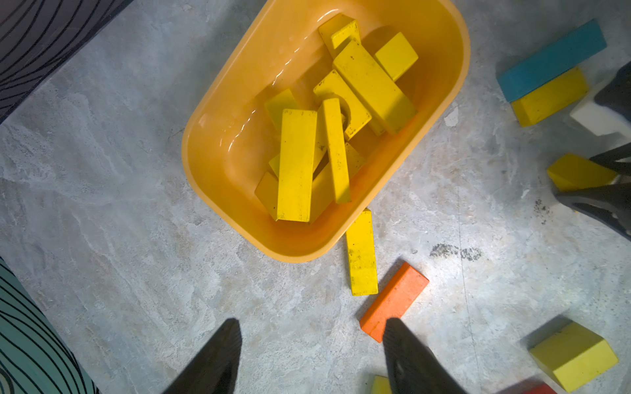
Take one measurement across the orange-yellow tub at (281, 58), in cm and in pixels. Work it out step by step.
Real size ~ 16.2 cm
Edges: (243, 36), (401, 162)
Apparent size = sqrt((401 - 243)**2 + (162 - 36)**2) = 202 px
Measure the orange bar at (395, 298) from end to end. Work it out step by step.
Real size ~ 8.7 cm
Edges: (368, 333), (417, 271)
Apparent size = sqrt((417 - 368)**2 + (333 - 271)**2) = 79 px
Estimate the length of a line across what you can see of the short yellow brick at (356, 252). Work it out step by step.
Real size ~ 3.0 cm
Edges: (347, 253), (374, 251)
Apparent size = sqrt((374 - 347)**2 + (253 - 251)**2) = 27 px
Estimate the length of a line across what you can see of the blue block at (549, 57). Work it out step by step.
Real size ~ 2.9 cm
Edges: (544, 48), (560, 74)
Apparent size = sqrt((560 - 544)**2 + (74 - 48)**2) = 31 px
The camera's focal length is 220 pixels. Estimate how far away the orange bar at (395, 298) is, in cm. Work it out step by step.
Depth = focal length * real size / apparent size = 220 * 8.7 / 79 = 24.2 cm
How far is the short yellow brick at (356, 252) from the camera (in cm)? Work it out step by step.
Depth = focal length * real size / apparent size = 220 * 3.0 / 27 = 24.4 cm
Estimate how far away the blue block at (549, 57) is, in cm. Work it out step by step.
Depth = focal length * real size / apparent size = 220 * 2.9 / 31 = 20.6 cm
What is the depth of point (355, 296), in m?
0.26
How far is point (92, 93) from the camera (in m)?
0.26
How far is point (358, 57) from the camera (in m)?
0.21
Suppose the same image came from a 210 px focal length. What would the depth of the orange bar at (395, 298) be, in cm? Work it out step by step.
Depth = focal length * real size / apparent size = 210 * 8.7 / 79 = 23.1 cm
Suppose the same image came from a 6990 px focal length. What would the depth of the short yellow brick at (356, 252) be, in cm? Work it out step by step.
Depth = focal length * real size / apparent size = 6990 * 3.0 / 27 = 776.7 cm
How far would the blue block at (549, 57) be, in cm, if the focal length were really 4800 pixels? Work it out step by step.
Depth = focal length * real size / apparent size = 4800 * 2.9 / 31 = 449.0 cm
